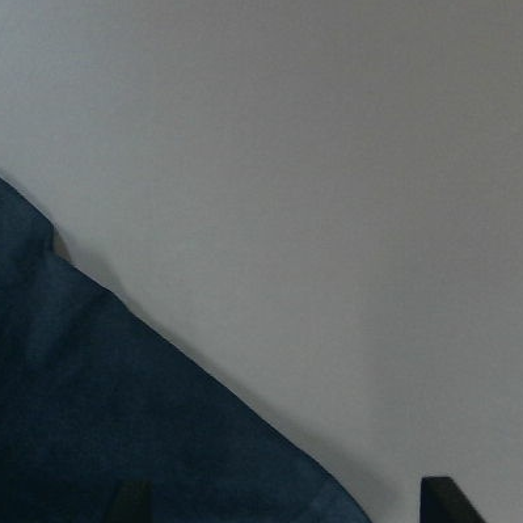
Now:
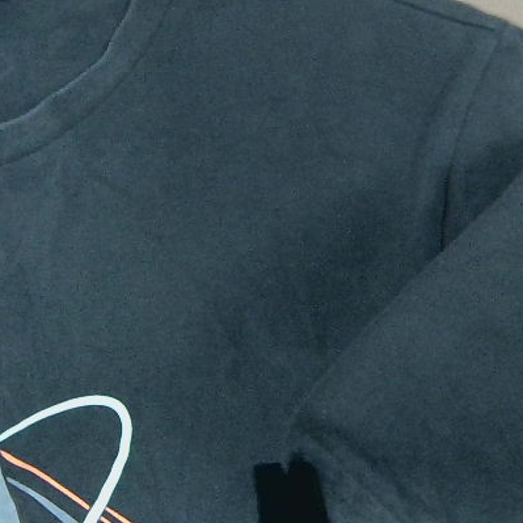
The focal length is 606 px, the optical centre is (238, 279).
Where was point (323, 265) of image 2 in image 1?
out of view
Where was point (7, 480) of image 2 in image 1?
out of view
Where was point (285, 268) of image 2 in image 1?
out of view
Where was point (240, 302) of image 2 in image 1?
out of view
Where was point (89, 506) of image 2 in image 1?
out of view
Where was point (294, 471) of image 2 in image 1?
out of view
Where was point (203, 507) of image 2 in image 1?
out of view
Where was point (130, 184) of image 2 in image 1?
out of view
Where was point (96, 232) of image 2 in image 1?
out of view
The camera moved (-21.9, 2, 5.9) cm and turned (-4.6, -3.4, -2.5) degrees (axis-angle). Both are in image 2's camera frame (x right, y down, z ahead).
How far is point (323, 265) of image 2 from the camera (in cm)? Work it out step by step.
Same point in image 1: out of view, so can't triangulate
Estimated depth ~ 22.8 cm
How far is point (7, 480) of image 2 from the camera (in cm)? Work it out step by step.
Same point in image 1: out of view, so can't triangulate
Estimated depth ~ 23.4 cm
